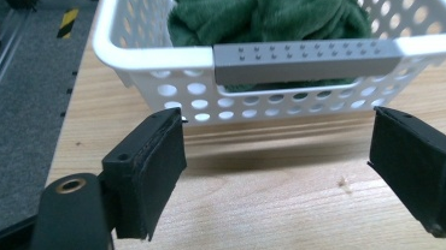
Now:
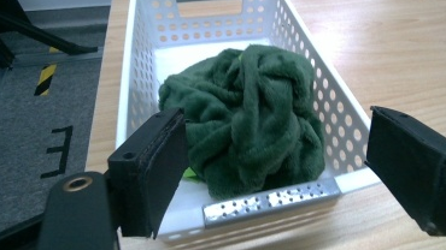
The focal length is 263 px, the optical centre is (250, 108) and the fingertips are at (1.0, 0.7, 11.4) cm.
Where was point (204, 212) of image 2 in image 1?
[214, 51]
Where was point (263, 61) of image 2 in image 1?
out of view
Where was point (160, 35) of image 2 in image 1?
out of view
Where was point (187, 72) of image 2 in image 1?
out of view
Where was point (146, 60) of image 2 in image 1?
out of view
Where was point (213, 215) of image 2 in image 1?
[229, 58]
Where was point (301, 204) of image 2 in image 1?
[347, 61]
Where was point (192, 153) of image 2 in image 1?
[206, 28]
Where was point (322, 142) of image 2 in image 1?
[368, 31]
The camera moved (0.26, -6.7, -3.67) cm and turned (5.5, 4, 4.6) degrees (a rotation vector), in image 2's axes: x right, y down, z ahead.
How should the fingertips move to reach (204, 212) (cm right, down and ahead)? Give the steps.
Same point in image 1: (214, 51)
Lens distortion: small
With the camera's turn undone = (214, 51) rotated by (-5.5, -4, -4.6) degrees = (192, 80)
Disparity in y = 80 - 212 = -132 px
Pixels from centre = 80 - 108 = -28 px
Depth = (focal length * move down - pixels from centre * move ahead) / disparity = (263 * (-6.7) - (-28) * (-3.67)) / (-132) = (-1762.1 - 102.76) / (-132) = -1864.86 / (-132) = 14.1 cm
Right of the camera = (x - centre x) * depth / focal length = (204 - 250) * 14.1 / 263 = -2.5 cm
Down from the camera = (y - centre y) * depth / focal length = (212 - 108) * 14.1 / 263 = 5.6 cm
From the fingertips = (right, down, depth) - fingertips = (-2.5, 5.6, 14.1) - (1.0, 0.7, 11.4) = (-3.5, 4.9, 2.7) cm
Between the fingers? no
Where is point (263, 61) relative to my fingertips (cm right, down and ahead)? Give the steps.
Same point in image 1: out of view, so can't triangulate
Estimated depth ~ 20.3 cm
Right of the camera = (x - centre x) * depth / focal length = (263 - 250) * 20.3 / 263 = 1.0 cm
Down from the camera = (y - centre y) * depth / focal length = (61 - 108) * 20.3 / 263 = -3.6 cm
From the fingertips = (right, down, depth) - fingertips = (1.0, -3.6, 20.3) - (1.0, 0.7, 11.4) = (0.0, -4.3, 8.9) cm
Between the fingers? no
